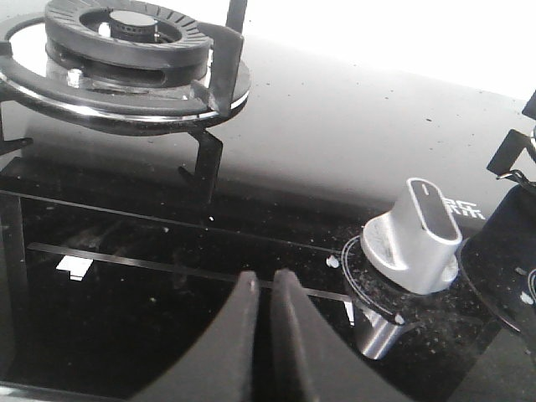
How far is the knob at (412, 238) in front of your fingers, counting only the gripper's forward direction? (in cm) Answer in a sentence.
Measured along the approach axis, the fingertips are short of the knob at (412, 238) by 5.1cm.
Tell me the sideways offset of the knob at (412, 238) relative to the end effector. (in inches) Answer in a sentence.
The sideways correction needed to align the end effector with the knob at (412, 238) is 2.3in right.
